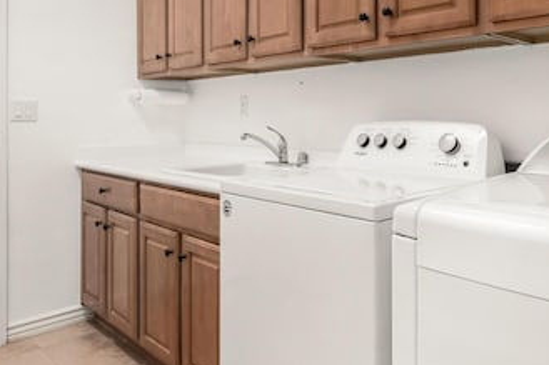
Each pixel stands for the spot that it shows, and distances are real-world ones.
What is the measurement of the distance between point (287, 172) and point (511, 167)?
840 mm

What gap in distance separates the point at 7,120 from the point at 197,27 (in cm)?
106

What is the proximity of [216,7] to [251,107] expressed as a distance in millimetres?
557

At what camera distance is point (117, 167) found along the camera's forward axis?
250 cm

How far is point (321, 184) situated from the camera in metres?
1.43

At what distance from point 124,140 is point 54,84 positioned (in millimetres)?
469

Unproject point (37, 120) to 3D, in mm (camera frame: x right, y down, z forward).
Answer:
(-1191, -340, 2802)

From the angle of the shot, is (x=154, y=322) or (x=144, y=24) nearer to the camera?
(x=154, y=322)

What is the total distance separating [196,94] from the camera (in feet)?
10.3

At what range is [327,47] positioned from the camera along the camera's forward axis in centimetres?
173

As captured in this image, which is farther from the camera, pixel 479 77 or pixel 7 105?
pixel 7 105

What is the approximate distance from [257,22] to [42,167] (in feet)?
4.85

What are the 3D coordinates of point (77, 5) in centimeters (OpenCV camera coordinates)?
(-105, -98, 284)

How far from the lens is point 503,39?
137 centimetres

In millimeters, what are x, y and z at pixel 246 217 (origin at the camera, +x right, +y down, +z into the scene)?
(-70, 93, 1500)

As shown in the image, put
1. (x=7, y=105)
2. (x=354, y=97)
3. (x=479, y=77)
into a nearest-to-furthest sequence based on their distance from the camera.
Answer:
1. (x=479, y=77)
2. (x=354, y=97)
3. (x=7, y=105)

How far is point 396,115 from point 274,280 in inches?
33.1

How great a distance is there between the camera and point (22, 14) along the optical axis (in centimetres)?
270

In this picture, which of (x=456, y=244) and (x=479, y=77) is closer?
(x=456, y=244)

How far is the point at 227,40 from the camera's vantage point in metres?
2.23

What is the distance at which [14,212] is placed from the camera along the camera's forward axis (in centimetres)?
280

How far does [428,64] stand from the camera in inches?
68.5

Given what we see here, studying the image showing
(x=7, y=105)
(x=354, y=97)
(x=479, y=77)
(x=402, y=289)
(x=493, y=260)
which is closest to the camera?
(x=493, y=260)
